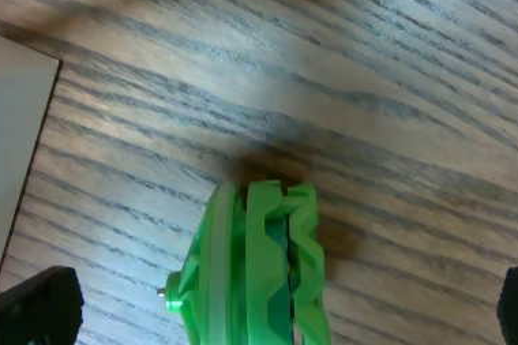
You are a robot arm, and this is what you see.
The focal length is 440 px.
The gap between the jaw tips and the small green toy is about 0.6 inches.
